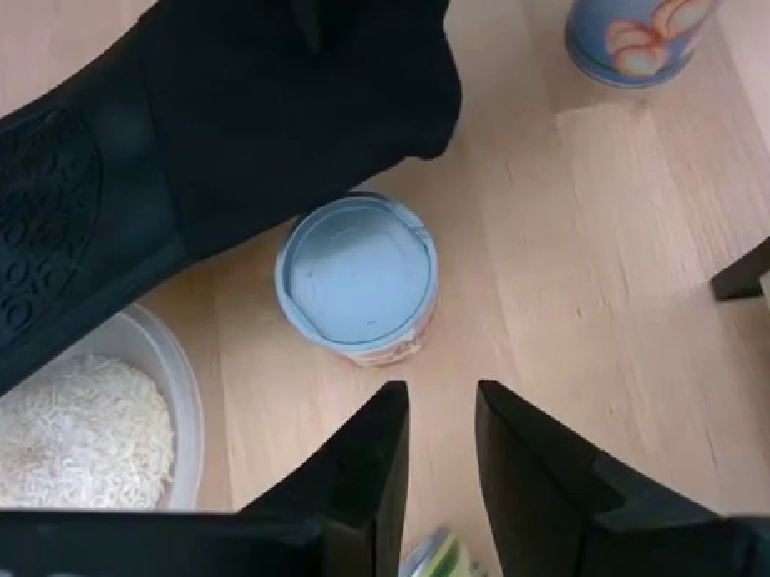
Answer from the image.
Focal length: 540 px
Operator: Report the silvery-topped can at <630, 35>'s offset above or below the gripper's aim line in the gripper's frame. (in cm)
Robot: 8.8 cm up.
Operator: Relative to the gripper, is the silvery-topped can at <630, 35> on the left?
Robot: No.
